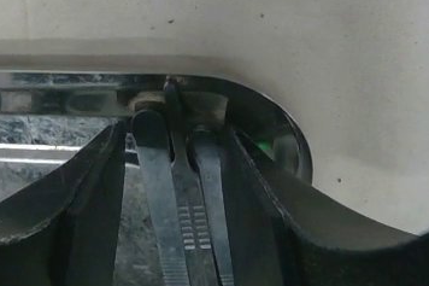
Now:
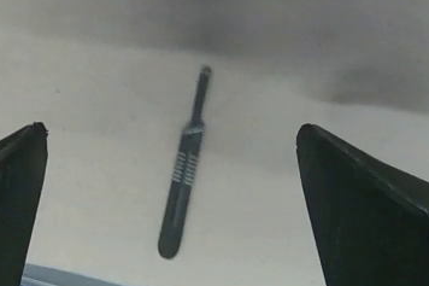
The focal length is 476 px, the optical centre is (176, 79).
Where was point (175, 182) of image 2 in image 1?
out of view
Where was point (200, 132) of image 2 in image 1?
out of view
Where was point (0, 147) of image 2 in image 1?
on the gripper
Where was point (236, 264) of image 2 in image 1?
out of view
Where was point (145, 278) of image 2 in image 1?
out of view
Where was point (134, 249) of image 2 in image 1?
out of view
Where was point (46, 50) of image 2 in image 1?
out of view
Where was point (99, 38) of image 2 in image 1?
out of view
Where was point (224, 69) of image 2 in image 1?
out of view
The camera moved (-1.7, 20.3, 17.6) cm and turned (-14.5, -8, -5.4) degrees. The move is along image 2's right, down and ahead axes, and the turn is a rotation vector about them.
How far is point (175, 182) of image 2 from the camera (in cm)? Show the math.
Same point in image 1: out of view, so can't triangulate
Estimated depth ~ 21.7 cm
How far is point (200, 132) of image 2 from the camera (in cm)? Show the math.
Same point in image 1: out of view, so can't triangulate
Estimated depth ~ 19.3 cm
